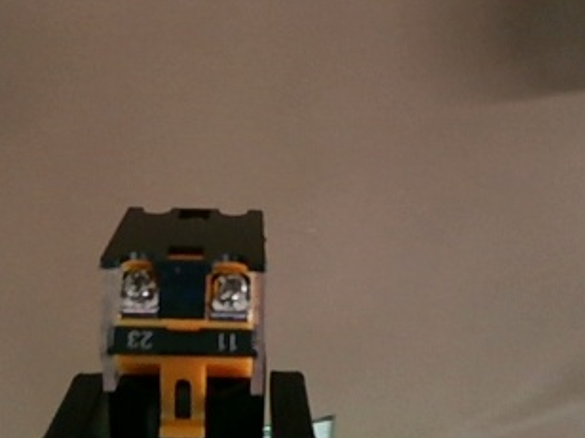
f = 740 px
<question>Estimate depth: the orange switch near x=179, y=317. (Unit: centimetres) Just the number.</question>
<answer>13.1</answer>
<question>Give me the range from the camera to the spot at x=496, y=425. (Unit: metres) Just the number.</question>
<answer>0.726</answer>
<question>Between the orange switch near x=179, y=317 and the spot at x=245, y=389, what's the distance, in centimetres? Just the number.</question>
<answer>1.7</answer>
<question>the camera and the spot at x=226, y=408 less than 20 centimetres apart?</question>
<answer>yes</answer>
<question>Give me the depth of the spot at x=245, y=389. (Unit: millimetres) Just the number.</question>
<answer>132</answer>
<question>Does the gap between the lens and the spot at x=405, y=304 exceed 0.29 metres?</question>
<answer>yes</answer>
